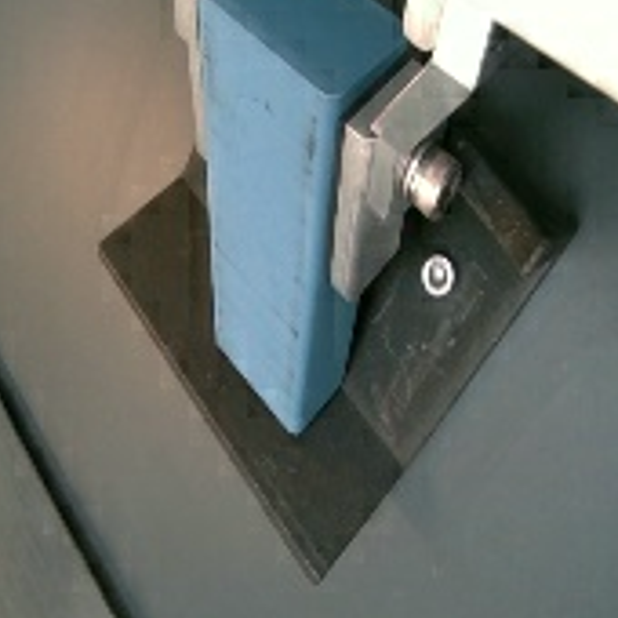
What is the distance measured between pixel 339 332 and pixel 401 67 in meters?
0.068

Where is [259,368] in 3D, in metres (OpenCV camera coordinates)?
(-0.016, 0.014, 0.179)

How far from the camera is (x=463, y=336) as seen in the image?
17.8 cm

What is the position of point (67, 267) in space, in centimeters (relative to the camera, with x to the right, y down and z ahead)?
(-12.0, -1.6, 27.2)

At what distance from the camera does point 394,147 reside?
105mm

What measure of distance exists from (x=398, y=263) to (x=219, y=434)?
2.85 inches

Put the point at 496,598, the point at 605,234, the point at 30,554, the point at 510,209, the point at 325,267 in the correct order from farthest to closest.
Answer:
the point at 30,554 → the point at 496,598 → the point at 605,234 → the point at 325,267 → the point at 510,209

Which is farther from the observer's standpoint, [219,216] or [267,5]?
[219,216]

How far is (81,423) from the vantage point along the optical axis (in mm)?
277

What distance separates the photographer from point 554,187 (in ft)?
0.556

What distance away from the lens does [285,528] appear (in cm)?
17.8

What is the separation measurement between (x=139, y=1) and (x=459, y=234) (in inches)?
6.09

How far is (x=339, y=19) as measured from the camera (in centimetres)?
11.8

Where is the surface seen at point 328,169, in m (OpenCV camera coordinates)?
(0.004, -0.022, 0.120)

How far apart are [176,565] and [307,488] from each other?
0.102 meters

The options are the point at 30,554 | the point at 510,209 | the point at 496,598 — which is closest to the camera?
the point at 510,209

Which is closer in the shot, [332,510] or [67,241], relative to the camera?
[332,510]

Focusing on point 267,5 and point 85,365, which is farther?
point 85,365

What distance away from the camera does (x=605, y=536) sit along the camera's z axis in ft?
0.562

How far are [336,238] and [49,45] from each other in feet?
0.673

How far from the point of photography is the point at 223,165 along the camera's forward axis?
0.142 m

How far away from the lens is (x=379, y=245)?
0.134 meters

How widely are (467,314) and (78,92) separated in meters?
0.192
